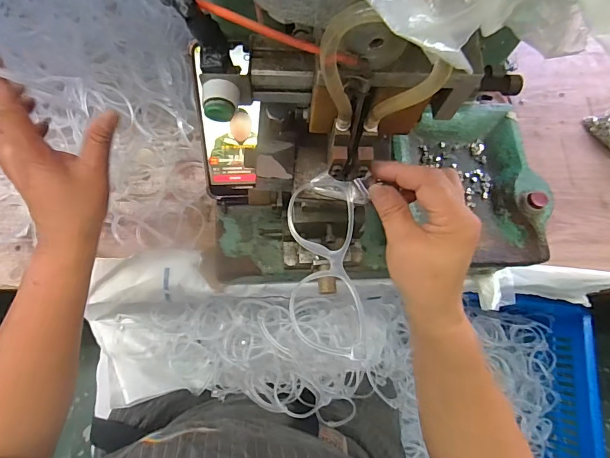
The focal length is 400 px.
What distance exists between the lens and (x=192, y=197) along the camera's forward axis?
0.492 m

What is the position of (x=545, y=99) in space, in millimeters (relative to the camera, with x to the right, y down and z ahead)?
(335, -181, 576)

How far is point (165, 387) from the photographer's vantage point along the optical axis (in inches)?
21.65

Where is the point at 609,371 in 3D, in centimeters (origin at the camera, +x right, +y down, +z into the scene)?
(89.5, 42.0, 122.7)

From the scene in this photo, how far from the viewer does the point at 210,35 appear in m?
0.219

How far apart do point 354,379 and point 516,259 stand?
28.7cm

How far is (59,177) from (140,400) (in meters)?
0.373

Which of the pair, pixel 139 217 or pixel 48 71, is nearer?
pixel 48 71

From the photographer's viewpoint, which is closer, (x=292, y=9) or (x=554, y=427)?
(x=292, y=9)

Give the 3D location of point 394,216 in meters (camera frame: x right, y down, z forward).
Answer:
(0.064, -0.009, 0.292)

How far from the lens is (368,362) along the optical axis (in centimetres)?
59.8

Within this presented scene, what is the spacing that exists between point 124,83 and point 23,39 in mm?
115

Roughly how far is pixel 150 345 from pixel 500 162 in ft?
1.730

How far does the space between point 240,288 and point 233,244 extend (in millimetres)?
64

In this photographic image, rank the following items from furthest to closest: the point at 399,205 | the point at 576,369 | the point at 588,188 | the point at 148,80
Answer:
the point at 576,369 → the point at 588,188 → the point at 148,80 → the point at 399,205

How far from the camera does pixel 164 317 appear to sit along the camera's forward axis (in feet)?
1.987

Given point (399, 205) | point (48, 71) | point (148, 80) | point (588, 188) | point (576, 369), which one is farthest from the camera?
point (576, 369)

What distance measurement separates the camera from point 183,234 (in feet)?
1.565

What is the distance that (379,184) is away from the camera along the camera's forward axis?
0.964ft

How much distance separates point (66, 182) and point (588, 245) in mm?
568

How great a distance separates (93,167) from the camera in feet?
0.974

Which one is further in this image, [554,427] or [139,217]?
[554,427]

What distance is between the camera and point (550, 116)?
567 mm
